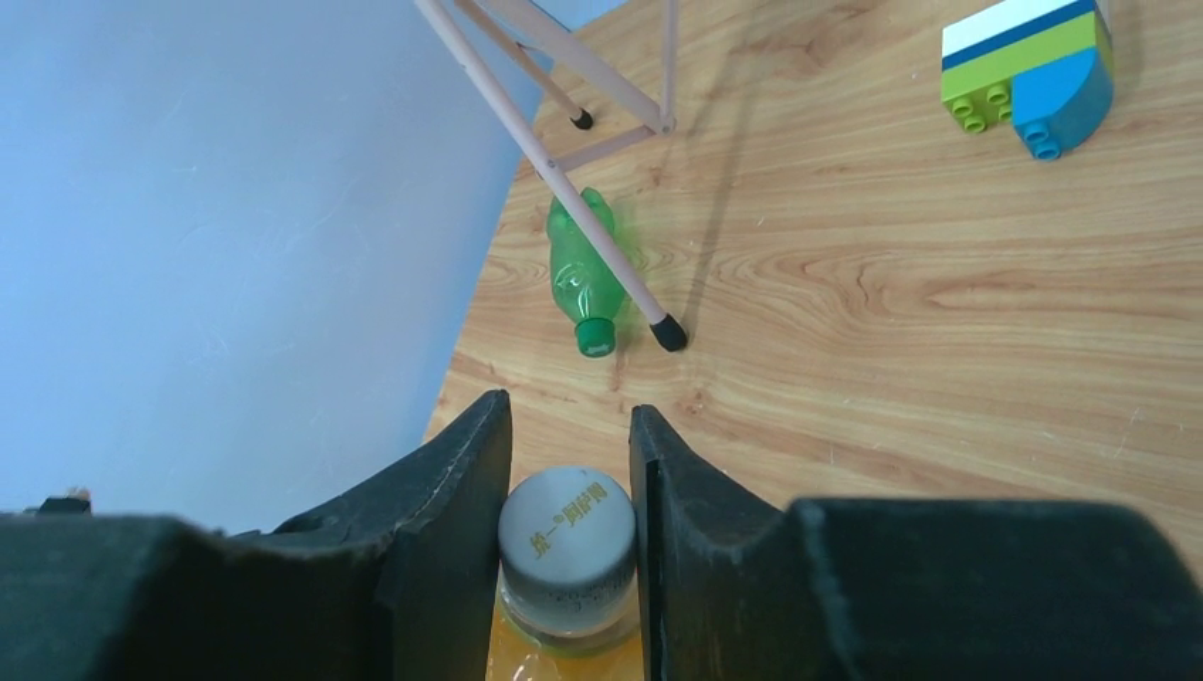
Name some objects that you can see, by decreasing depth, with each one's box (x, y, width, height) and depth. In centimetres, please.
green plastic bottle: [546, 187, 81, 171]; 48.7 cm
toy building block: [941, 11, 170, 122]; 30.2 cm
toy building block: [1013, 48, 101, 112]; 26.7 cm

